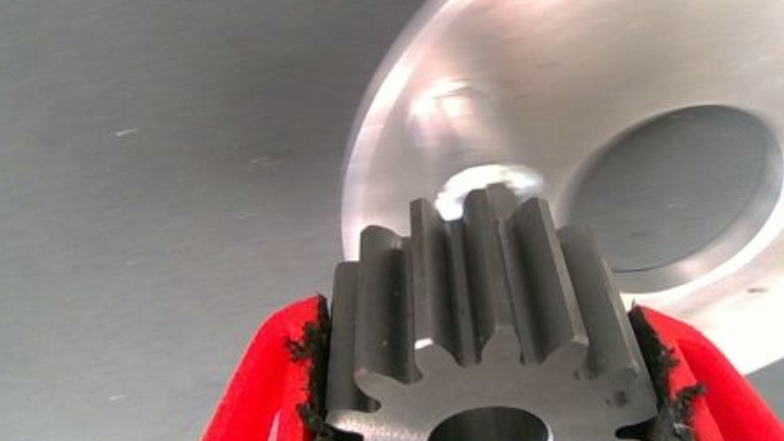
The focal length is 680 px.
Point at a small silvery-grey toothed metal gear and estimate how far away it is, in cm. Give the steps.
Location: (490, 373)
Endpoints: (327, 395), (627, 322)
Span in pixels = sqrt((627 - 327)^2 + (395 - 322)^2) = 309 px
True span ≈ 3.7 cm
Depth = focal length * true span / span in pixels = 680 * 3.7 / 309 = 8.1 cm
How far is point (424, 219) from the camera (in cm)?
9.0
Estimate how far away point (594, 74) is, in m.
0.123
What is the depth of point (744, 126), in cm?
14.0
